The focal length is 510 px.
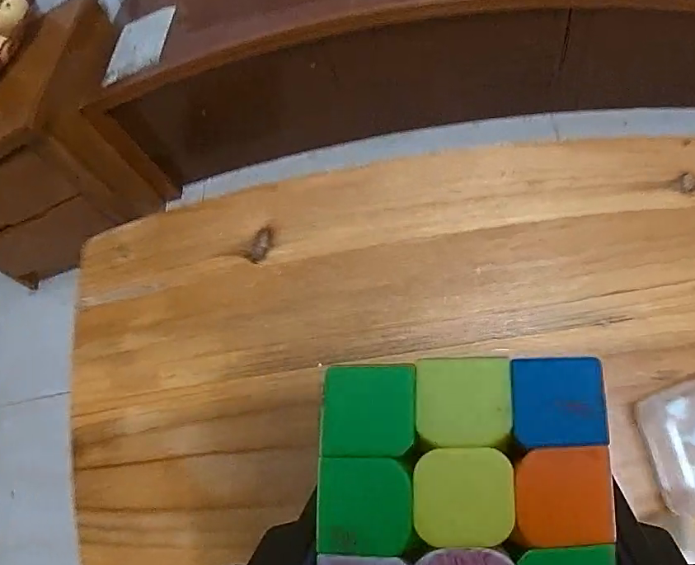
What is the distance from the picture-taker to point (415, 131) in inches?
40.31

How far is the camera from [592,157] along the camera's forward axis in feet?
0.697

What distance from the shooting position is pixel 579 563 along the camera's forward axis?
6.8 centimetres

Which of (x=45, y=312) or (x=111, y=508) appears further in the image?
(x=45, y=312)

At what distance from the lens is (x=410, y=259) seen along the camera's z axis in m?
0.212

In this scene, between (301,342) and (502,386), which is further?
(301,342)

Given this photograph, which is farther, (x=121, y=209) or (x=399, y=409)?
(x=121, y=209)

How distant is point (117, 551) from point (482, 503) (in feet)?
0.641

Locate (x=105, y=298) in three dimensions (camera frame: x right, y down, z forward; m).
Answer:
(-0.127, 0.004, 0.243)

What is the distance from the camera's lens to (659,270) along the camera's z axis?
0.186m

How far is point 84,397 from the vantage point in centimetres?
22.6

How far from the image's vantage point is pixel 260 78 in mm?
843

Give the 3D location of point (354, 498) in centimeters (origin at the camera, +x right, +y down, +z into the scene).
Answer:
(0.0, 3.7, 8.3)

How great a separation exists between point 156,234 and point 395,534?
0.213m

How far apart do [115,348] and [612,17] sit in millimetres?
866

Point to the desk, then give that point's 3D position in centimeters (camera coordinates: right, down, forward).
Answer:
(298, 294), at (-2.1, 0.5, 21.7)

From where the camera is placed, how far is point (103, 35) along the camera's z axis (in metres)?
0.860

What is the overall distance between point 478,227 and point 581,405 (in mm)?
138
